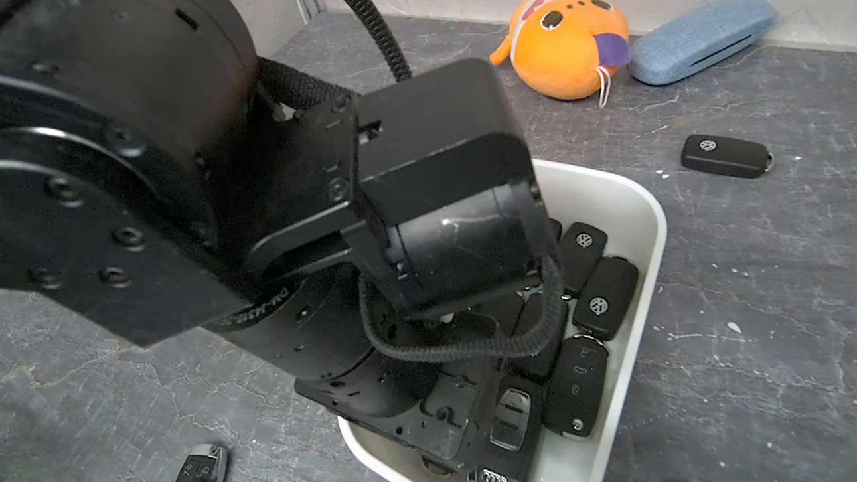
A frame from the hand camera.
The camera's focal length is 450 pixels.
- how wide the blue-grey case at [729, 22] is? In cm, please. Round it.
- I'd put it at 6 centimeters.
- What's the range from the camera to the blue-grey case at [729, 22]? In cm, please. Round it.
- I'd estimate 47 centimeters.
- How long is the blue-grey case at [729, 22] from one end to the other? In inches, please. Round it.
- That's around 6 inches.
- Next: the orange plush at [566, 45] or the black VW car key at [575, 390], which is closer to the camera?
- Should be the black VW car key.
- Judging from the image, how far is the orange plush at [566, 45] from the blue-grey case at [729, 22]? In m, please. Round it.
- 0.19 meters
